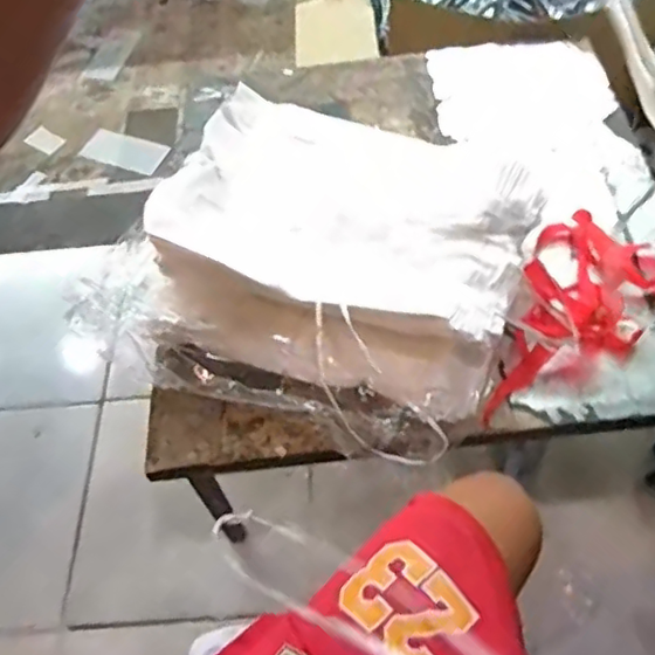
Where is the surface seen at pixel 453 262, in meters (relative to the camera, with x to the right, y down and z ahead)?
(0.152, -0.079, 0.829)

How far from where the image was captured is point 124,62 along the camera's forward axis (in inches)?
80.97

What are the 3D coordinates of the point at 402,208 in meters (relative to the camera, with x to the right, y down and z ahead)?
(0.097, -0.152, 0.875)

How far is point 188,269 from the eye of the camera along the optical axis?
0.882 m

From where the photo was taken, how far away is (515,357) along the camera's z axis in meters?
0.898

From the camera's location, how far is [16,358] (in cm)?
170.3

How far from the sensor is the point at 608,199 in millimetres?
1008

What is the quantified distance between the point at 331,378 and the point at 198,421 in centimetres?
19.7

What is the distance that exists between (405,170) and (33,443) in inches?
34.21

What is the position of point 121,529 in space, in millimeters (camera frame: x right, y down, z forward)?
(-351, 342, 1226)

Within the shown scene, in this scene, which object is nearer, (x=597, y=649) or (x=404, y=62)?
(x=597, y=649)

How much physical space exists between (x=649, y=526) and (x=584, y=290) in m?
0.428

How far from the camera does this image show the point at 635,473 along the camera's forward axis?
3.632 feet

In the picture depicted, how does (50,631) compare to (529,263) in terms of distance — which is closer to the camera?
(529,263)

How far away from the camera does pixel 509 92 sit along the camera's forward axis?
44.91 inches

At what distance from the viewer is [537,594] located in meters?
1.088

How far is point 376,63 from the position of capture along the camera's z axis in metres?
1.253

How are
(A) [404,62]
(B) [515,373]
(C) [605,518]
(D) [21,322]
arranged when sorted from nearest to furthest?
(B) [515,373]
(C) [605,518]
(A) [404,62]
(D) [21,322]

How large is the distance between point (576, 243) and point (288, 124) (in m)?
0.446

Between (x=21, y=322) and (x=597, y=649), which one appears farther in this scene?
(x=21, y=322)

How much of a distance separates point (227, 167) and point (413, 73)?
18.56 inches

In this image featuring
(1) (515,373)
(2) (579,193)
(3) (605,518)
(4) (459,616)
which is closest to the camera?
(4) (459,616)

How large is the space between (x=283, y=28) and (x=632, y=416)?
5.516 ft
